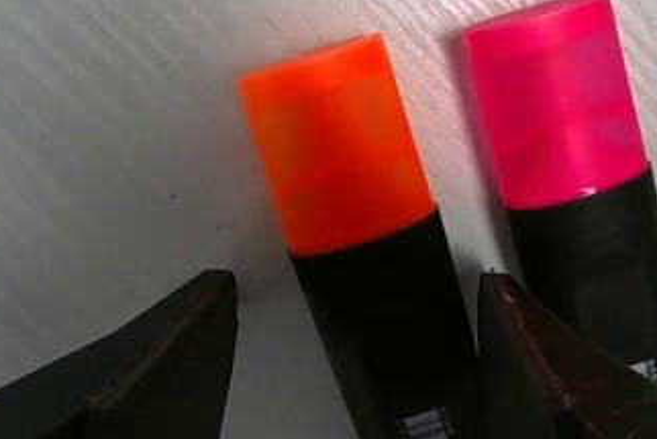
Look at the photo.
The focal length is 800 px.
What about the orange-red cap, within 7 cm of the jaw tips?
1. Yes 2. No
1
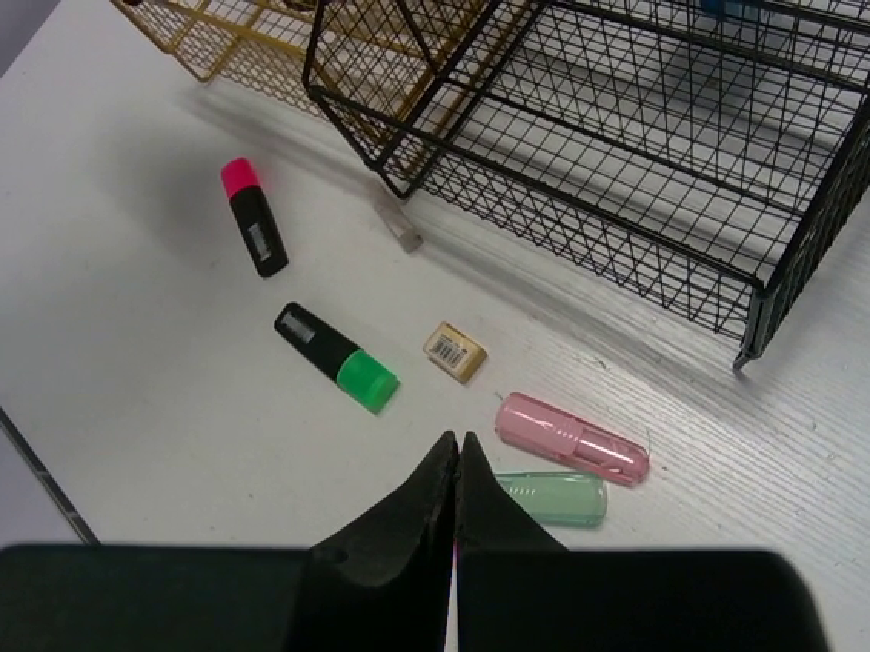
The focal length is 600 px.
What about the black rack seen at (687, 146), within 40 cm of the jaw tips?
1. No 2. Yes
2
